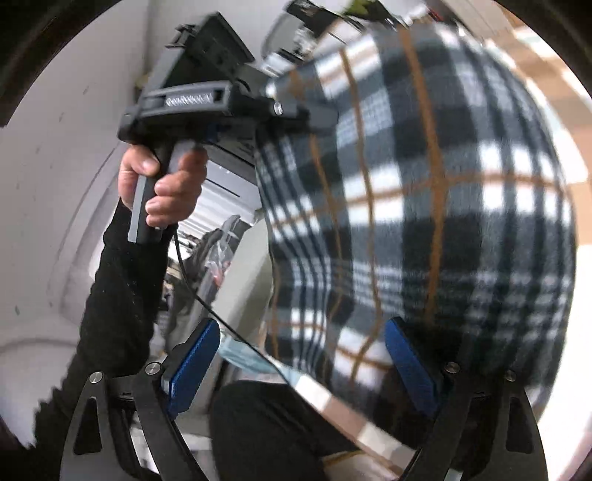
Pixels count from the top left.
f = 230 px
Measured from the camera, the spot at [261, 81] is 150.2 cm away.
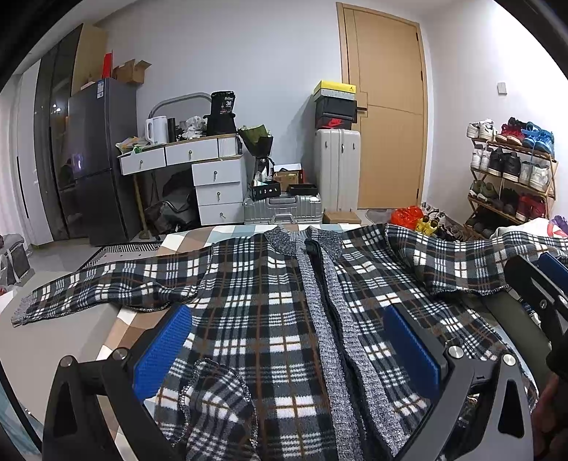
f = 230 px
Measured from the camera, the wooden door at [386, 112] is 158.5 cm away.
